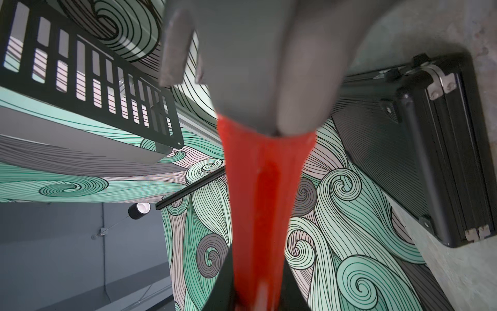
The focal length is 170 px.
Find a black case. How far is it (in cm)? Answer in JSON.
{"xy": [408, 115], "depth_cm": 17.6}
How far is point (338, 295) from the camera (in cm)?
57.9
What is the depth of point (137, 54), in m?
0.292
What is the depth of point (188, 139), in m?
0.564
